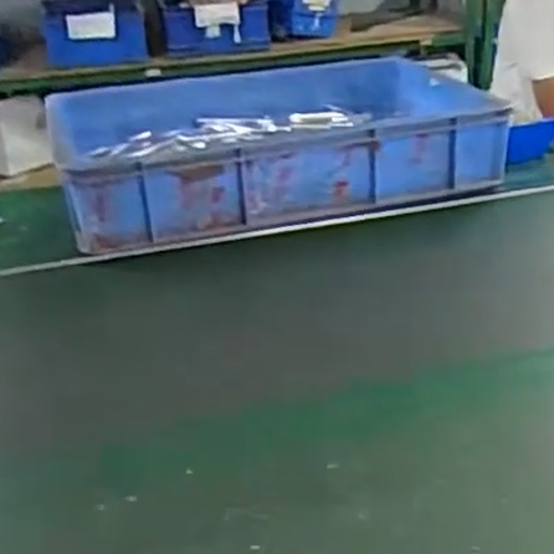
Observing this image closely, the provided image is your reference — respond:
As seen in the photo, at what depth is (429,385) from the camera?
116.1 centimetres

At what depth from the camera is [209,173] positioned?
1.038 metres

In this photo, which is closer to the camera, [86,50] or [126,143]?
[126,143]

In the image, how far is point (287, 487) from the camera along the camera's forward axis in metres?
1.129

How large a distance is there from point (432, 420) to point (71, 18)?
2.098m

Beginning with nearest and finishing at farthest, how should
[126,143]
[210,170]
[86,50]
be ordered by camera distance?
[210,170] < [126,143] < [86,50]

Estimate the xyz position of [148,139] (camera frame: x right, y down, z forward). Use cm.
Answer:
(-19.4, -21.0, 130.7)

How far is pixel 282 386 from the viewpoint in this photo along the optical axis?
1158 millimetres

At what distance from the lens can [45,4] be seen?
271.3cm

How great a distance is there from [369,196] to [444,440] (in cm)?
36.5

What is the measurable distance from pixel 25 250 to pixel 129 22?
1.819 metres

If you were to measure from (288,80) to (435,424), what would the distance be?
634 millimetres

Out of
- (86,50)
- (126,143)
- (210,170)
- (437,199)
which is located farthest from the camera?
(86,50)

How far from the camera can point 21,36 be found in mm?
2722

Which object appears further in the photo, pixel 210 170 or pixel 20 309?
pixel 20 309

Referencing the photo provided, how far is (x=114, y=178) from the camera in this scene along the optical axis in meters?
0.999

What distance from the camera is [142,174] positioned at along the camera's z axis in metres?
1.010

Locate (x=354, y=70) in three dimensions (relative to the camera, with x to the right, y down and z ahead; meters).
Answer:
(0.132, -0.346, 1.387)

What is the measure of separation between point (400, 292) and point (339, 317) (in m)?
0.094

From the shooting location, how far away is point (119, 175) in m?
0.997

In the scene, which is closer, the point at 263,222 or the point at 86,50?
the point at 263,222

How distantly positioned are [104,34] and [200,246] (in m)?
1.918

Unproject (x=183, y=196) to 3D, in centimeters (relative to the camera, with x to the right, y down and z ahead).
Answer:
(-11.4, -9.9, 104.6)
